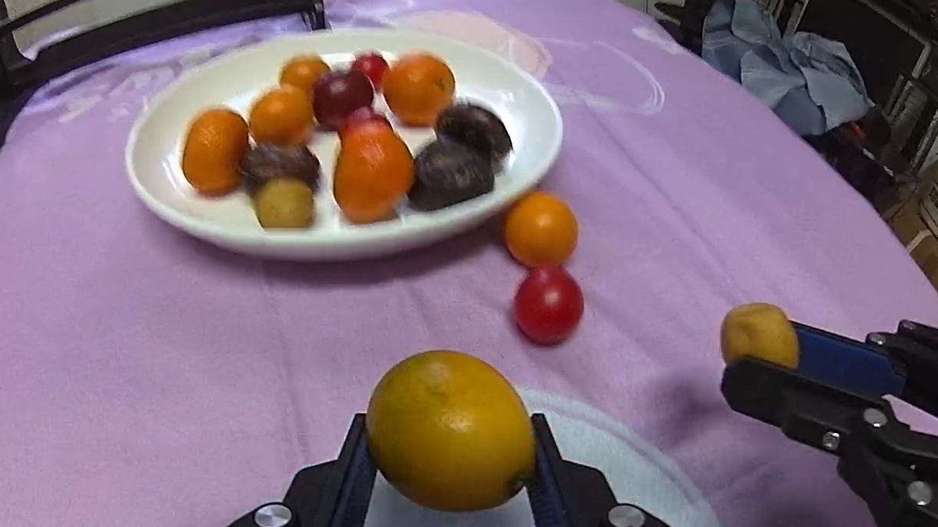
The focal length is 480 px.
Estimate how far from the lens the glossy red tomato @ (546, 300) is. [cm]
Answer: That's 18.3 centimeters.
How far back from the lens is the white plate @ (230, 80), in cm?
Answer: It's about 28.8 centimeters away.
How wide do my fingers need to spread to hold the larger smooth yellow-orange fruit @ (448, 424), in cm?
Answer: Roughly 3.8 centimeters.
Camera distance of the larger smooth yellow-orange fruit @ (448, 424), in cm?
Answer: Around 9.6 centimeters.
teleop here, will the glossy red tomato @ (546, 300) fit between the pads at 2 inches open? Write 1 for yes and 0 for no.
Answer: 1
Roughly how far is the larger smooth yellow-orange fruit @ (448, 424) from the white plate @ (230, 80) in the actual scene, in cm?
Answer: About 31.4 centimeters apart.
